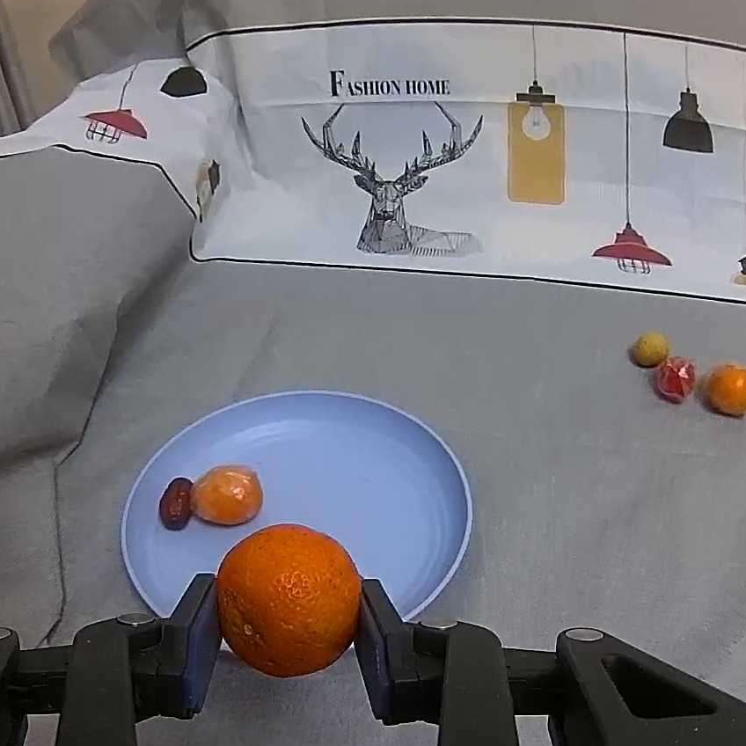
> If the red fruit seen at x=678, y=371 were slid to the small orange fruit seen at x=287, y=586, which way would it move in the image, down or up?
Down
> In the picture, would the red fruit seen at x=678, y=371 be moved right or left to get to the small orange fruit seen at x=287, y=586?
Left
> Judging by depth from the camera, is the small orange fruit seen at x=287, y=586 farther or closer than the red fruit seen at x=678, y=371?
Closer
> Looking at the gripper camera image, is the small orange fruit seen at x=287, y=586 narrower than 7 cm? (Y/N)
Y
